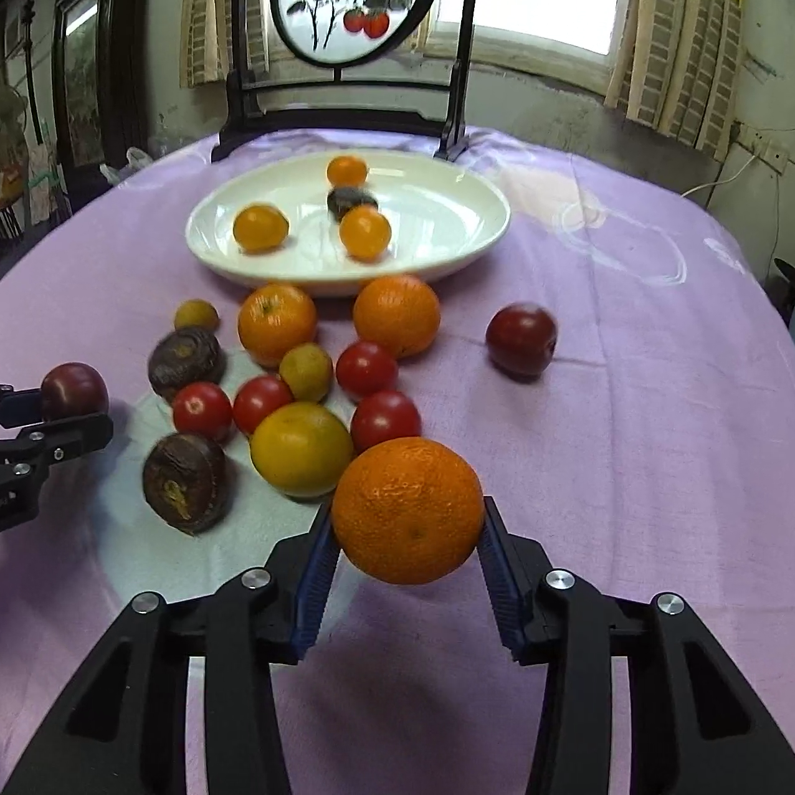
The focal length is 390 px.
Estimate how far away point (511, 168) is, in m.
0.396
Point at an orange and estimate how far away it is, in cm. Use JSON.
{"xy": [408, 510], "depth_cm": 9.7}
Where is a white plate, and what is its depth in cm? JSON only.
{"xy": [458, 235], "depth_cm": 28.0}
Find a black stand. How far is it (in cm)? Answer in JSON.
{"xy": [346, 119], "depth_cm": 42.3}
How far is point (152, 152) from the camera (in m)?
1.021
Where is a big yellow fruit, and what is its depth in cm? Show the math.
Pixel: (302, 448)
Edges: (271, 485), (334, 413)
Size in the image = √((334 − 271)² + (485 − 413)²) = 96 px
Real size ≈ 3.7 cm
Distance from the camera = focal length × real size ÷ size in the image = 390 × 3.7 ÷ 96 = 15.0 cm
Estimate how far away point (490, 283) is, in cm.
25.8
